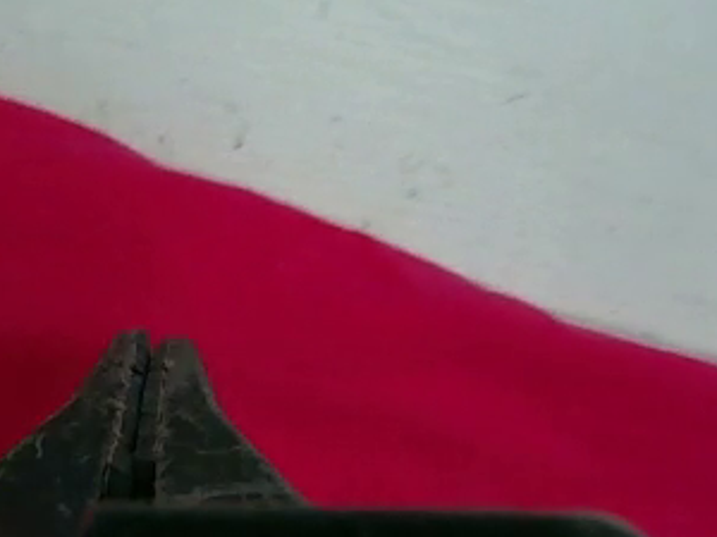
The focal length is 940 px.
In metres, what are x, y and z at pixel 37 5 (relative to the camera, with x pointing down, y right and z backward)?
(-0.062, -0.075, -0.211)

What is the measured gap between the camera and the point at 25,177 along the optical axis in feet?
0.653

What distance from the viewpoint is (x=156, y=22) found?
0.717ft

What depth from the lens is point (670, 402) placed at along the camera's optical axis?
234 mm

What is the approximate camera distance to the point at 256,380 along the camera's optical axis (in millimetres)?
208

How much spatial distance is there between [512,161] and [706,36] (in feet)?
0.216

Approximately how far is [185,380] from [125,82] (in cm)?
11.7

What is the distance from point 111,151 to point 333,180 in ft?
0.173

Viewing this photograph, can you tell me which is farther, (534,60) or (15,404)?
(534,60)

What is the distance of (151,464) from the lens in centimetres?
9.0

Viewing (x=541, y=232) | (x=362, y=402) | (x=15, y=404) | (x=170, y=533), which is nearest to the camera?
(x=170, y=533)

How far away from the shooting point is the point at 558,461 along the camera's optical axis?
0.225 metres

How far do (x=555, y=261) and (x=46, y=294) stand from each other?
12.1cm

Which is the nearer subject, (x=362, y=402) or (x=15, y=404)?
(x=15, y=404)

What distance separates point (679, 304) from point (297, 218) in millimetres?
98

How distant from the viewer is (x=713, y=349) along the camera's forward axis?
24.6 centimetres

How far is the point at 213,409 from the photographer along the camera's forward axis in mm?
108

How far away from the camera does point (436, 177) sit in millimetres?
232

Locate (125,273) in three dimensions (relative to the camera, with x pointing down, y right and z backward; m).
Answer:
(0.001, -0.051, -0.203)

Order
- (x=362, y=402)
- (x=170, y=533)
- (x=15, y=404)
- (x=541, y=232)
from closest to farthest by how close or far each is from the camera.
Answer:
(x=170, y=533)
(x=15, y=404)
(x=362, y=402)
(x=541, y=232)

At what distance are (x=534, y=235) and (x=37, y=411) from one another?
125 millimetres

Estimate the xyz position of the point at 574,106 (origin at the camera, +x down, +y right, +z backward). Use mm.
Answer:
(-41, 53, -246)

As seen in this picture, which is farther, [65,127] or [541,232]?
[541,232]
